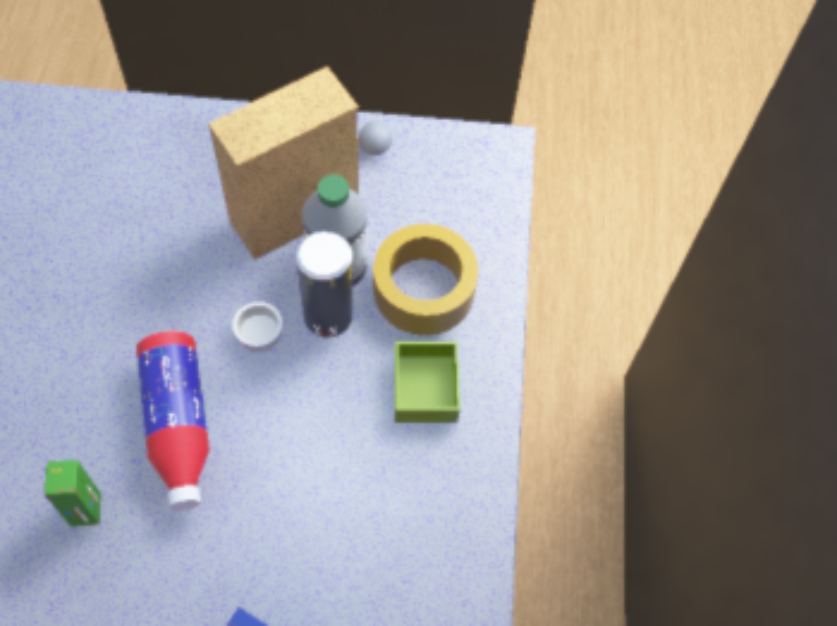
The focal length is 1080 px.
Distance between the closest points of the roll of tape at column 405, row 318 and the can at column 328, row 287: 2.6 cm
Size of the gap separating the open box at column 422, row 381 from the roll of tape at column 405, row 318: 2.4 cm
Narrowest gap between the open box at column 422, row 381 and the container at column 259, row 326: 11.9 cm
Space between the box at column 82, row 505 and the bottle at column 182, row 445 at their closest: 5.4 cm
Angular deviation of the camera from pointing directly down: 27°
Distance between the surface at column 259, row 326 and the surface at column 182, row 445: 17.1 cm
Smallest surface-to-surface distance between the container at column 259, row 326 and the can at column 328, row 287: 2.3 cm
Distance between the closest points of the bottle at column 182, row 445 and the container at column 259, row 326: 4.1 cm
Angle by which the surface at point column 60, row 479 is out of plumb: 89°
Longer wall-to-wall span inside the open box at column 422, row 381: 6.9 cm
